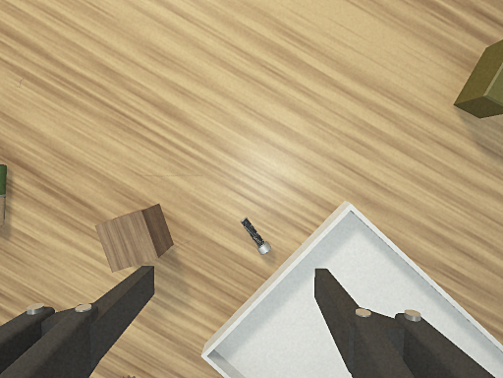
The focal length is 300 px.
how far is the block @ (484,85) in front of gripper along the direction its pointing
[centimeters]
Approx. 4 cm.

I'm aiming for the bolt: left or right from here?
Right.

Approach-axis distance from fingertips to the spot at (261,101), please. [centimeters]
Approx. 7 cm.

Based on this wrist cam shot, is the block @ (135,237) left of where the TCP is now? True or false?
True.

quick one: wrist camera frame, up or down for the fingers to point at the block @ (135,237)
Up.

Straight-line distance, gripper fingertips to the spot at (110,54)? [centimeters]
Approx. 18 cm.

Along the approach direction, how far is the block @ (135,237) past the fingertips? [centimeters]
Approx. 4 cm.

